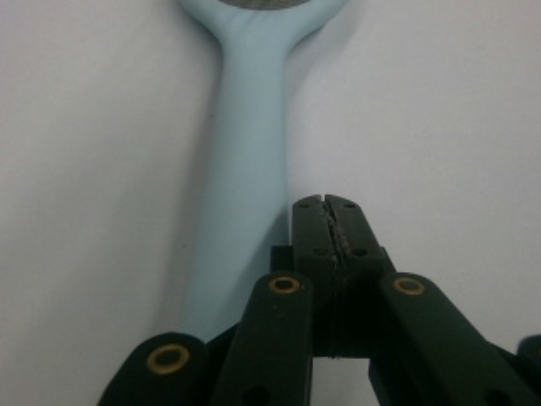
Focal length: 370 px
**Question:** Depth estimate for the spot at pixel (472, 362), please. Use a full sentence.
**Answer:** Looking through the camera, the spot at pixel (472, 362) is about 48 millimetres away.

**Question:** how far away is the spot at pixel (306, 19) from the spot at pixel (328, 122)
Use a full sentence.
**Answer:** The segment joining the spot at pixel (328, 122) and the spot at pixel (306, 19) has a length of 38 millimetres.

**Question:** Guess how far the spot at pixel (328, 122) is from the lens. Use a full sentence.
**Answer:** Measured from the camera, the spot at pixel (328, 122) is 135 millimetres away.

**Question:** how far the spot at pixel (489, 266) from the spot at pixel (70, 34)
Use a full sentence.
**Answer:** The Euclidean distance from the spot at pixel (489, 266) to the spot at pixel (70, 34) measures 174 millimetres.

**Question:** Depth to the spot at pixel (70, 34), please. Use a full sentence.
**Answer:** Looking through the camera, the spot at pixel (70, 34) is about 141 millimetres away.

